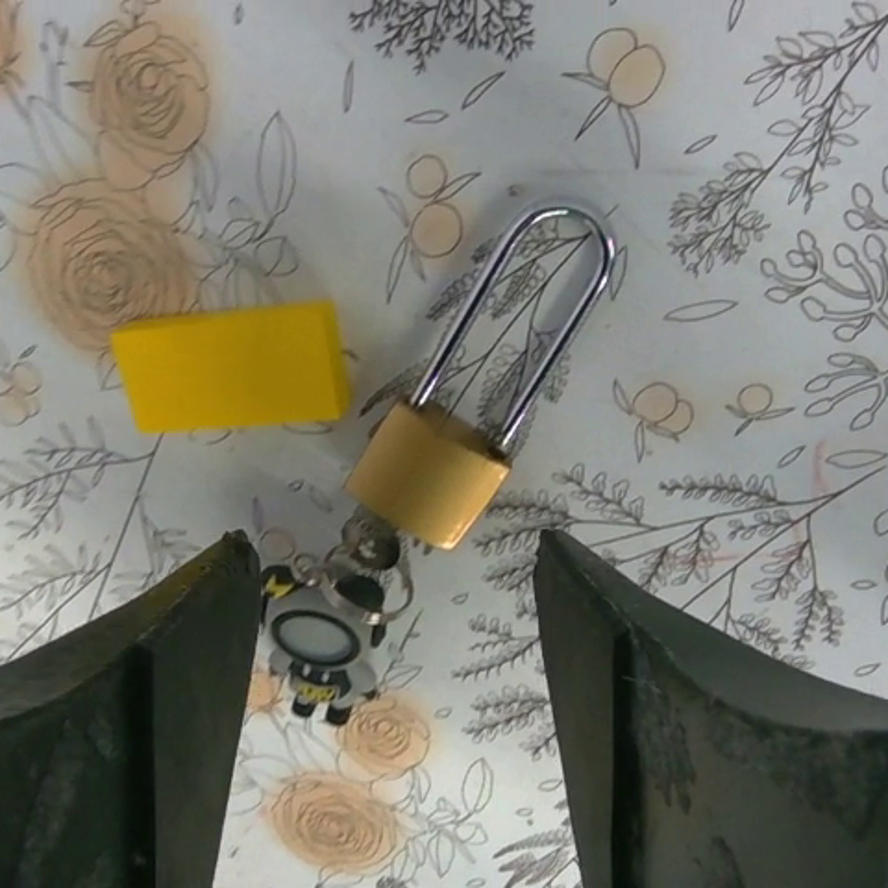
What is the current distance between the fingertips and the brass padlock at pixel [430, 472]?
-> 0.03 m
